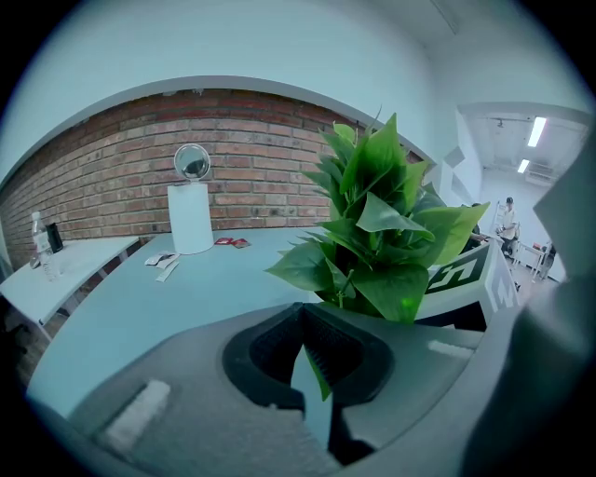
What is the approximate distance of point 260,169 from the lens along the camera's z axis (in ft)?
1.980

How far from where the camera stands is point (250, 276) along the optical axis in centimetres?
31.5

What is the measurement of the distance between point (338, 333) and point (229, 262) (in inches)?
14.39

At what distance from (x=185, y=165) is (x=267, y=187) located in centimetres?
35.9

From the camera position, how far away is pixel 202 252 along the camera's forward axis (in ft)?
1.294

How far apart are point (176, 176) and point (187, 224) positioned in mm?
326

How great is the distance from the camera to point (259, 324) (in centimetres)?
7.0

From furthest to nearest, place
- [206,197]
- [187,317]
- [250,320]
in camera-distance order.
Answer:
[206,197] > [187,317] > [250,320]

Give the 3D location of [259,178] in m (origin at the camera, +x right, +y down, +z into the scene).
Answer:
(-0.186, -0.271, 0.615)

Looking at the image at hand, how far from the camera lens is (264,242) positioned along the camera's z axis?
1.694 ft

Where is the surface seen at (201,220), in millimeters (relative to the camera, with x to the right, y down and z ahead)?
(-305, -50, 387)

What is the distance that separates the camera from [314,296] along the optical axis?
0.268 metres

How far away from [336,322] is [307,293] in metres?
0.212

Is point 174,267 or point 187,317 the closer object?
point 187,317

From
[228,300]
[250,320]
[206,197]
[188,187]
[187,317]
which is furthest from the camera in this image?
[206,197]

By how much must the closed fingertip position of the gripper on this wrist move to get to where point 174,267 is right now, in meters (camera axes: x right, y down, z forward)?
(-0.338, 0.030, 0.186)

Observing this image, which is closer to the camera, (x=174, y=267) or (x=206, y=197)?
(x=174, y=267)

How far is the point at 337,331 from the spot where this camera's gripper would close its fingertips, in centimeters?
4.3

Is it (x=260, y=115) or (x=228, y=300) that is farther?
(x=260, y=115)

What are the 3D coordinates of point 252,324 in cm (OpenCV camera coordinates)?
(-2.6, 5.0, 7.0)

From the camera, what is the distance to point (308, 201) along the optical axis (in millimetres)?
742

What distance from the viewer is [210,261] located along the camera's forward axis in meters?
0.356

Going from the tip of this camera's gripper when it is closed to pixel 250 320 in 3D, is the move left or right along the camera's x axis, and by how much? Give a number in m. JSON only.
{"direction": "left", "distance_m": 0.038}

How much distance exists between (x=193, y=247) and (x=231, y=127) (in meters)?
0.531

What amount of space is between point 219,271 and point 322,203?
2.058ft

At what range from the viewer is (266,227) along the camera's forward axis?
703 millimetres

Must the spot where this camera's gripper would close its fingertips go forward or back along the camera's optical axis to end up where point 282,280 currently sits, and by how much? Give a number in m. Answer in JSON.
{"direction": "forward", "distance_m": 0.201}
